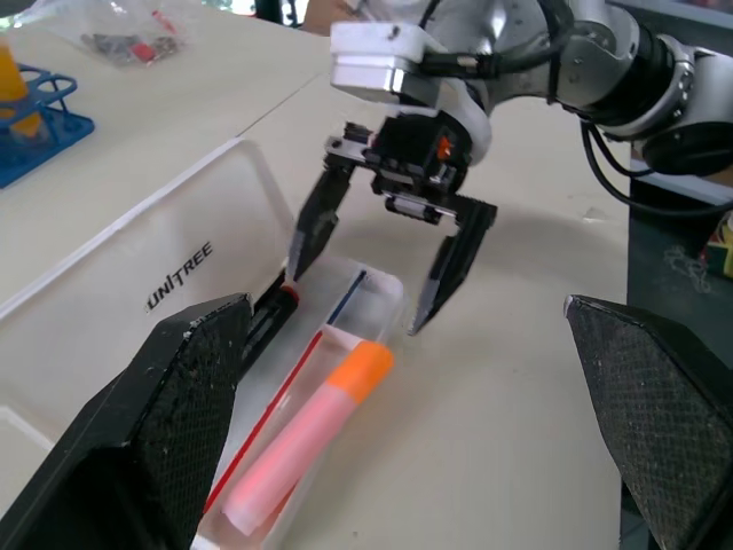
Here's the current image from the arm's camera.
- the spot at pixel <353, 163> depth: 10.9 in
- greater camera distance (the spot at pixel <470, 427>, the spot at pixel <24, 328>): The spot at pixel <470, 427>
- the spot at pixel <238, 276> camera depth: 11.3 in
